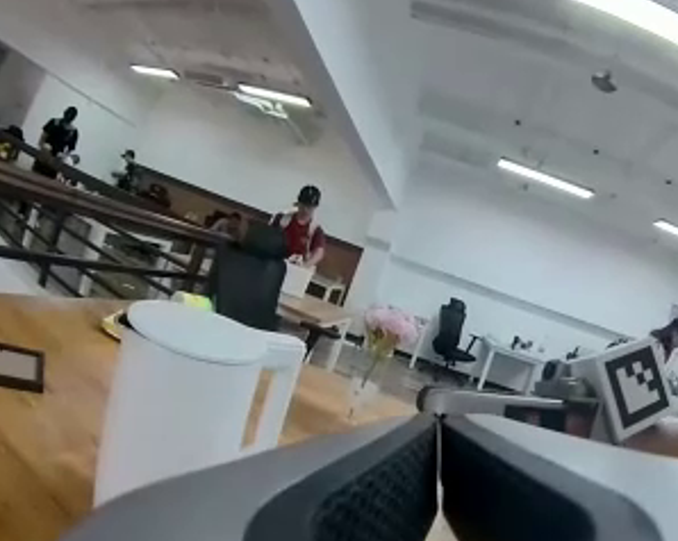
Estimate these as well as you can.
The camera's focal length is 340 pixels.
How far is the spot at pixel x=431, y=232 from where the picture was taken? (in meters) Tell me briefly. Answer: 5.16 metres or so.
How far is the spot at pixel x=208, y=214 from where the picture was taken? (in meters) Tell me briefly. Answer: 5.65 metres or so.
How far is the spot at pixel x=235, y=414 from where the picture was taken? (in meters) Tell me briefly. Answer: 0.33 metres or so.
How far is the spot at pixel x=110, y=162 from where the picture was taken? (in meters) Tell me briefly. Answer: 5.63 metres or so.
